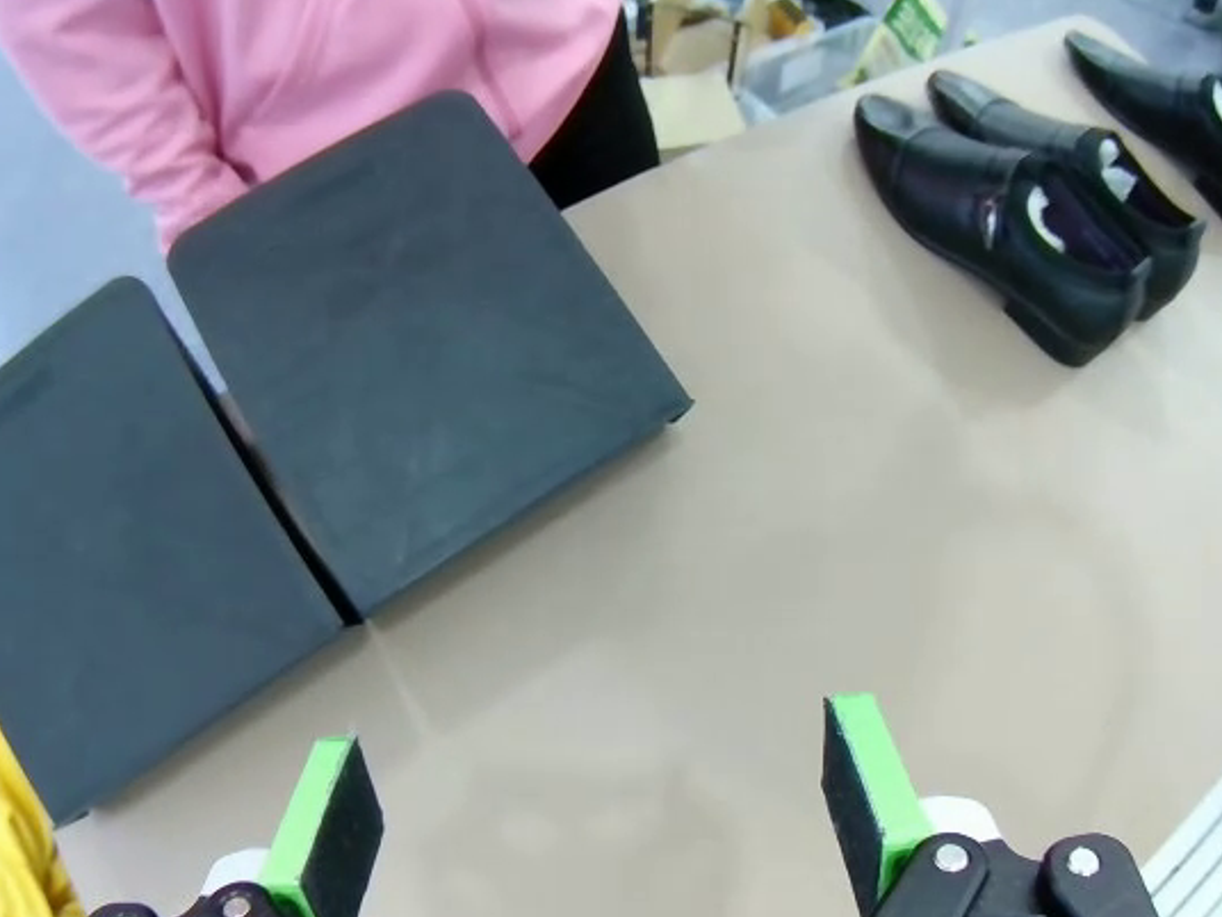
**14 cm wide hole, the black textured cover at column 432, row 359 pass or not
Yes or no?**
No.

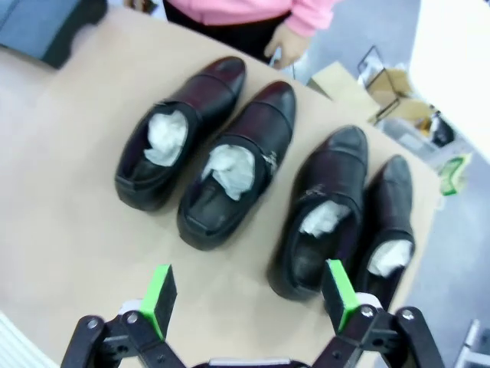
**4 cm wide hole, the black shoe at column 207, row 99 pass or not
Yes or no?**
No.

